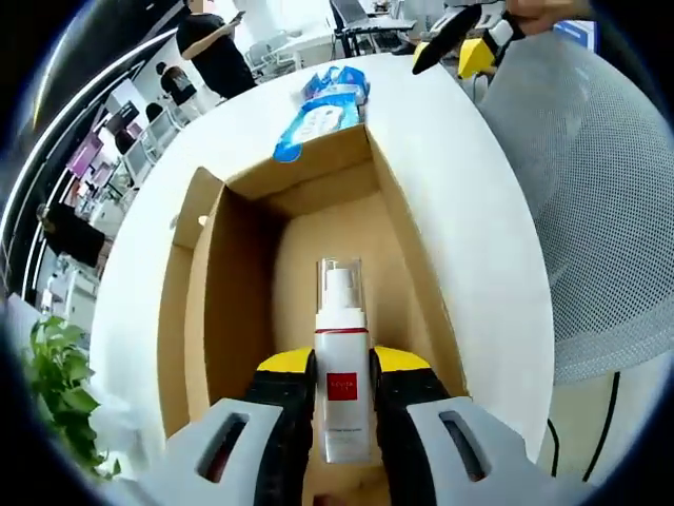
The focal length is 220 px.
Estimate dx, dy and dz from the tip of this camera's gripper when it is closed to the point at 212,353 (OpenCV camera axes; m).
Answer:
(-0.095, 0.024, 0.005)

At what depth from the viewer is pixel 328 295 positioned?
0.12m

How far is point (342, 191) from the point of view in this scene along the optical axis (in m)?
0.24

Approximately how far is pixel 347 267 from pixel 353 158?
4.84 inches

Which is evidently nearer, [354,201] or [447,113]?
[354,201]

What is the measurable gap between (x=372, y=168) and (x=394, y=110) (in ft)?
0.69

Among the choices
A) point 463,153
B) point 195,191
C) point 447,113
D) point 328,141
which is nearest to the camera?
point 328,141

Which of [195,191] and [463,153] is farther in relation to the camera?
[463,153]

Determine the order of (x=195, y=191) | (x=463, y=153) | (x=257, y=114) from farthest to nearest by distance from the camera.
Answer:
(x=257, y=114) → (x=463, y=153) → (x=195, y=191)

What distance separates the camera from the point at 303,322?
20.7 cm

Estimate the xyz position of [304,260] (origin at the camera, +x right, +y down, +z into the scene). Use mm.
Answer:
(-44, 10, 238)

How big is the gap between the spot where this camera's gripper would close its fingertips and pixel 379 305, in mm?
78

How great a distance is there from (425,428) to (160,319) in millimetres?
309

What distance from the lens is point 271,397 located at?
0.200 feet

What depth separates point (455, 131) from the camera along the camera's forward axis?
275 millimetres

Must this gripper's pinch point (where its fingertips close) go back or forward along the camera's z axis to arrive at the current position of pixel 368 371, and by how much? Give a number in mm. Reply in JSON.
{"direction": "back", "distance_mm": 24}

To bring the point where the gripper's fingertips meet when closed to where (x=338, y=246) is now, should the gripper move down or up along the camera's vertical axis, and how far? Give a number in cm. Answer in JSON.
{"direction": "up", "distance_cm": 5.6}

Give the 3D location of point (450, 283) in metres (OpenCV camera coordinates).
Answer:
(0.097, 0.029, 0.189)

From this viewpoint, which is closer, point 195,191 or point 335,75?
point 195,191

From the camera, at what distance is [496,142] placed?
0.25 metres

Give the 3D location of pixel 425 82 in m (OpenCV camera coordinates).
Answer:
(0.180, -0.376, 0.368)

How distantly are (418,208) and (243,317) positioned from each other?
20.9 cm

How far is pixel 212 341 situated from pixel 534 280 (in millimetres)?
292

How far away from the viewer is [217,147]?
0.47 m

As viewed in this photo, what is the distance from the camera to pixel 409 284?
197mm

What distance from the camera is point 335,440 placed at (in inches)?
3.40

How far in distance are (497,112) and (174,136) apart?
3502mm
